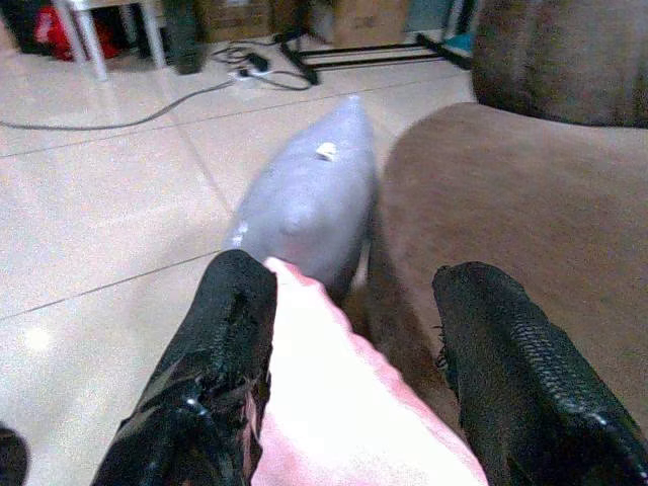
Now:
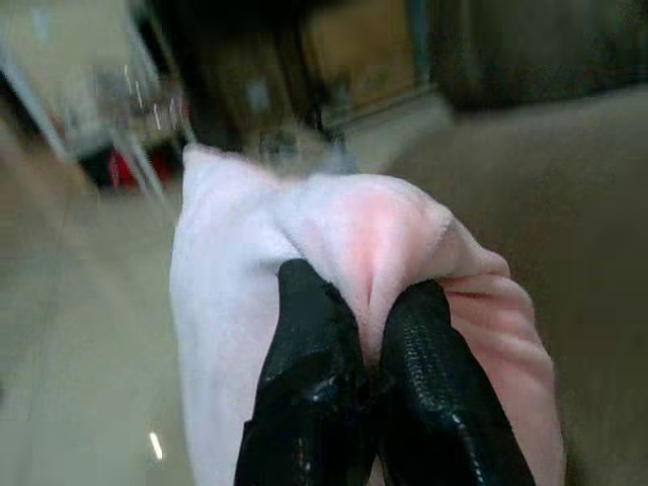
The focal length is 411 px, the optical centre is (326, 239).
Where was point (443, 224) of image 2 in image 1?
moved
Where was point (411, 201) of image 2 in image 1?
moved
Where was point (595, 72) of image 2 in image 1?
[618, 106]
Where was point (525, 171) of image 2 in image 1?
[566, 196]
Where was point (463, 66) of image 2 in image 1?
[508, 62]
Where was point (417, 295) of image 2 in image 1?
on the gripper
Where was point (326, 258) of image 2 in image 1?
moved
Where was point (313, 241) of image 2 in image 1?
moved
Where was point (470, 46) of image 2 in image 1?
[523, 44]
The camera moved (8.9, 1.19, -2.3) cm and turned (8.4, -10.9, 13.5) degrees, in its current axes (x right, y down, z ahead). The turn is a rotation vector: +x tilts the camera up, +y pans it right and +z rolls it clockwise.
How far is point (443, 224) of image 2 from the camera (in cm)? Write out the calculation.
In image 1: it moved, so can't triangulate
Estimated depth ≈ 8.4 cm
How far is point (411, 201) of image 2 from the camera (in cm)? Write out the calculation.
In image 1: it moved, so can't triangulate
Estimated depth ≈ 7.8 cm
